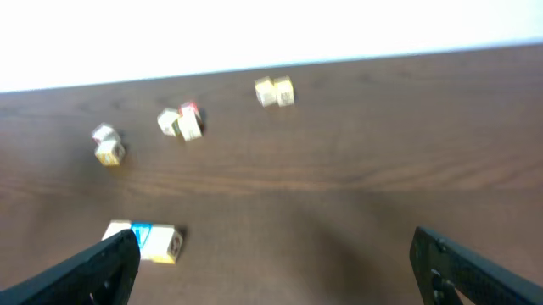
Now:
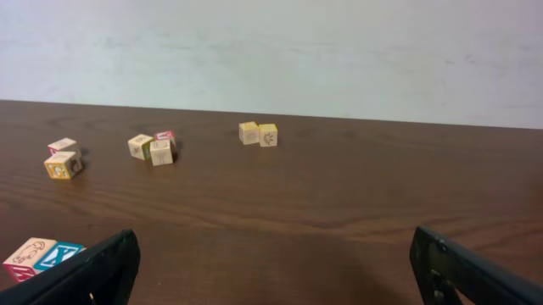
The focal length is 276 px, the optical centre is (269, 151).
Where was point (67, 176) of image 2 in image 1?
[116, 162]
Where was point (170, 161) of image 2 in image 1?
[198, 134]
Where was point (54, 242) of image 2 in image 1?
[130, 221]
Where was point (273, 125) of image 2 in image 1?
[288, 81]
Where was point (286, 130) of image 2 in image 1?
[301, 82]
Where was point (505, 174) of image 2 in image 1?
[527, 103]
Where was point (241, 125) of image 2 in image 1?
[257, 87]
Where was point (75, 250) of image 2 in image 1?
[147, 226]
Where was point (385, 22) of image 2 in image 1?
out of view
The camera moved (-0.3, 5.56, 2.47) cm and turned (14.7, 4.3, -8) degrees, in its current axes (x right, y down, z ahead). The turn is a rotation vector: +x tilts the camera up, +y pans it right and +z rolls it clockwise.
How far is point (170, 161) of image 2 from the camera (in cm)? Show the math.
In image 1: (198, 134)
Lens distortion: small
Corrected for the turn = (198, 134) rotated by (-14.7, -4.3, 8) degrees = (172, 194)
Shift in y = 194 - 161 = 33 px
Pixels from centre = 194 - 151 = 43 px
Depth = (focal length * move down - pixels from centre * move ahead) / shift = (276 * 5.56 - 43 * 2.47) / 33 = (1534.56 - 106.21) / 33 = 1428.35 / 33 = 43.3 cm
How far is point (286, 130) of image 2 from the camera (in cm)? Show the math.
In image 1: (301, 82)
Lens distortion: small
Corrected for the turn = (301, 82) rotated by (-14.7, -4.3, 8) degrees = (284, 158)
Shift in y = 158 - 130 = 28 px
Pixels from centre = 158 - 151 = 7 px
Depth = (focal length * move down - pixels from centre * move ahead) / shift = (276 * 5.56 - 7 * 2.47) / 28 = (1534.56 - 17.29) / 28 = 1517.27 / 28 = 54.2 cm
